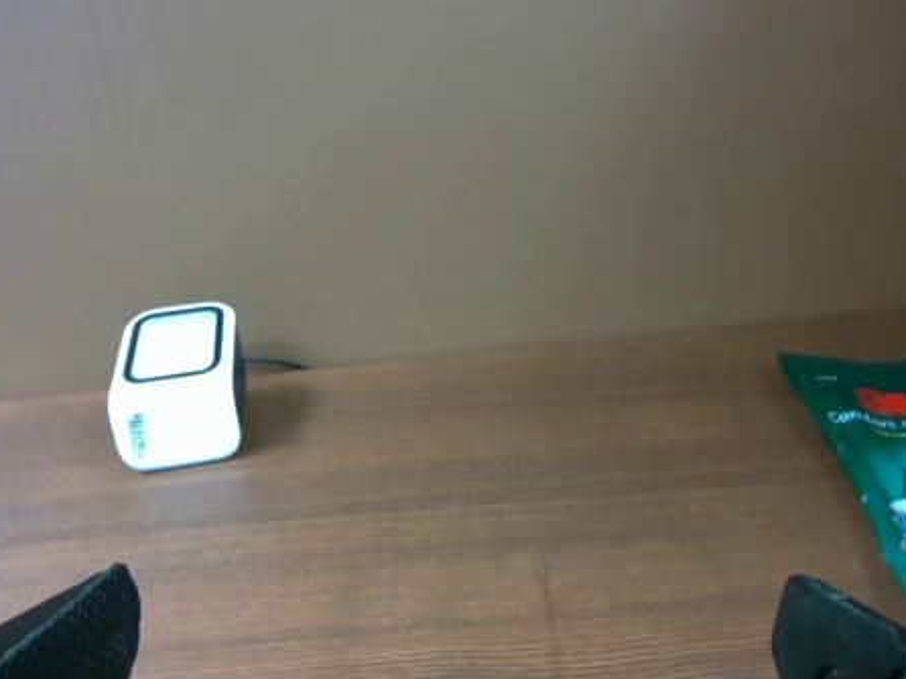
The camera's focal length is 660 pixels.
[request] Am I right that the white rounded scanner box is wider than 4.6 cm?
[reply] yes
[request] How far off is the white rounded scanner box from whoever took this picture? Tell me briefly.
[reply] Maybe 47.7 cm.
